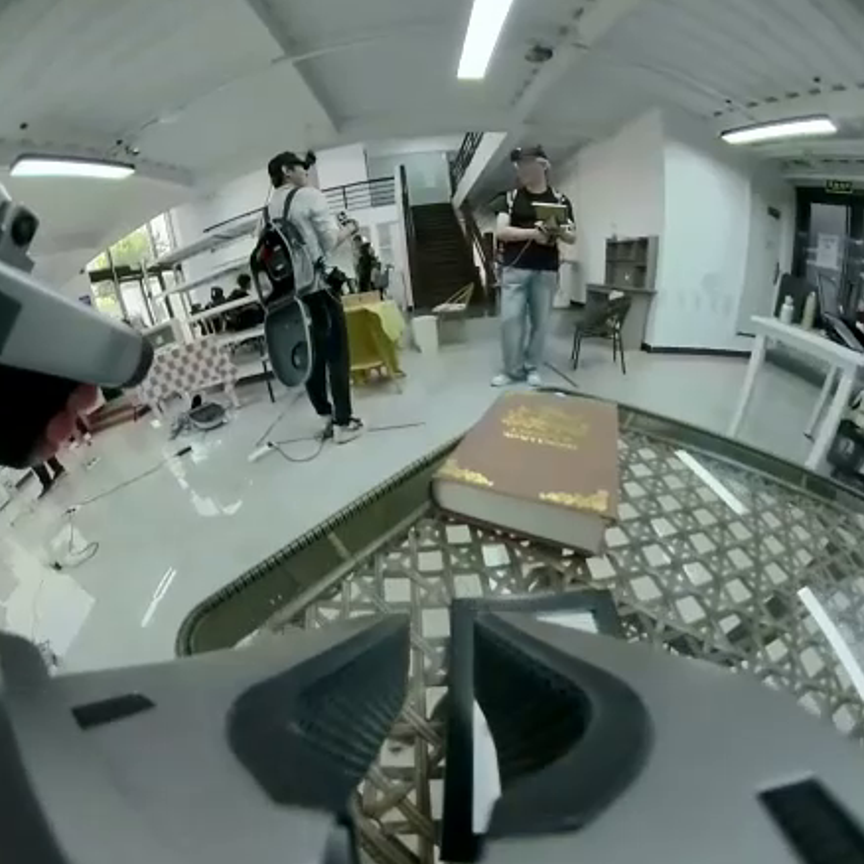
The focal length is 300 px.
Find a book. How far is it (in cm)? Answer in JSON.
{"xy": [535, 468], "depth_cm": 25.1}
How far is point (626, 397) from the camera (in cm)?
196.2
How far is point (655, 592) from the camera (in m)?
0.199
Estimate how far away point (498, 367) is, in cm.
268.0
